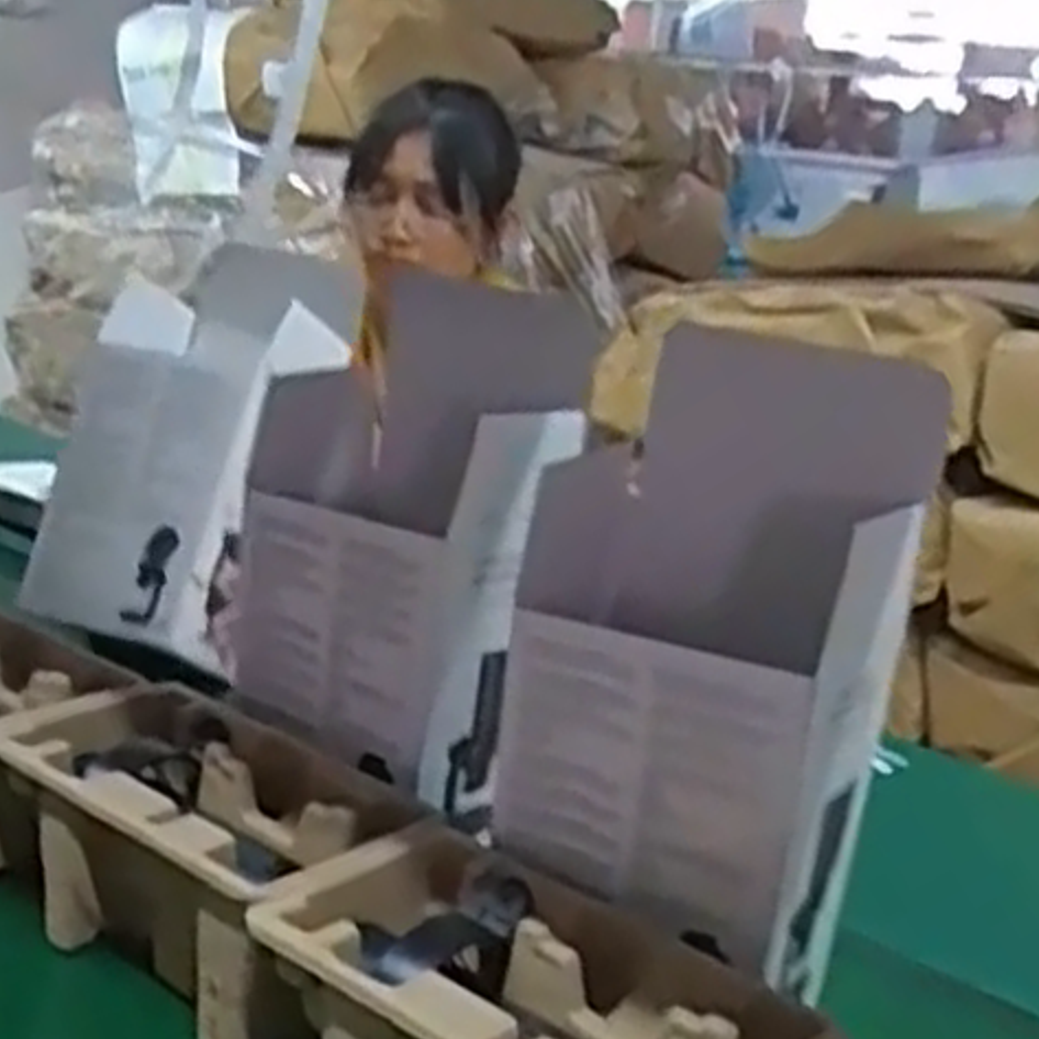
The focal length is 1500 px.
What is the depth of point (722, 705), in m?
0.699
